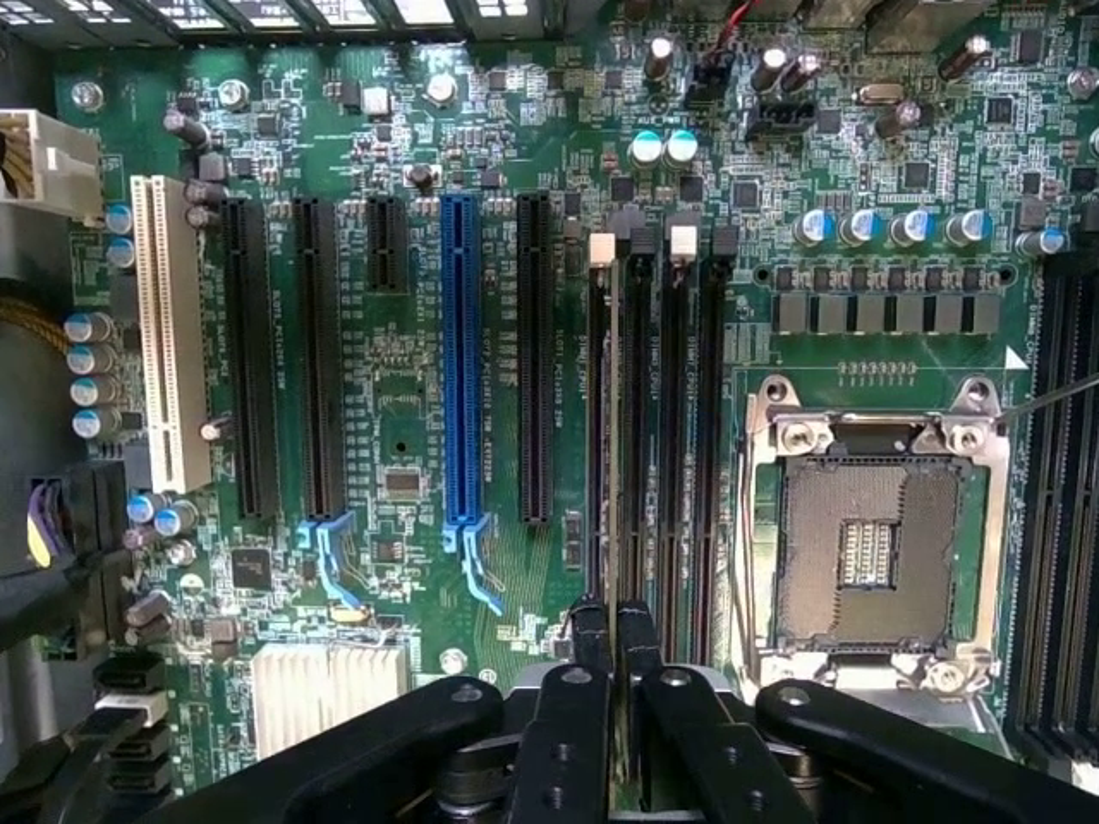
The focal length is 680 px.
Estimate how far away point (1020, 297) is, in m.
0.184
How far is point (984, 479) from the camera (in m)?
0.190
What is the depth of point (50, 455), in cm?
19.1
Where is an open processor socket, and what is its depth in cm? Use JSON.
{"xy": [868, 550], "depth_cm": 19.3}
